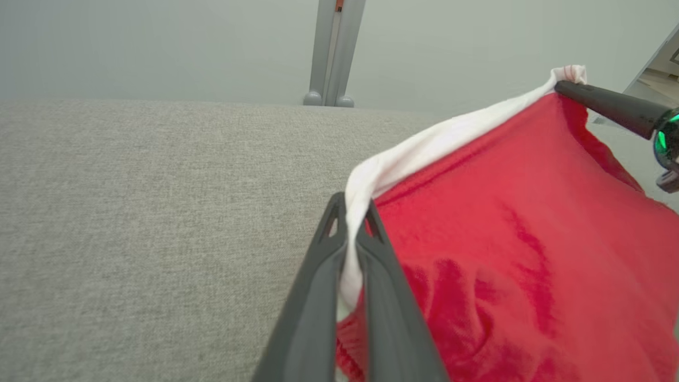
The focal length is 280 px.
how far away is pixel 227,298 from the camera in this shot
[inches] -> 4.9 inches or so.
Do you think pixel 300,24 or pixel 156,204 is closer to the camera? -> Pixel 156,204 is in front.
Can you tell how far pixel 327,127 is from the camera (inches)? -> Close to 10.0 inches.
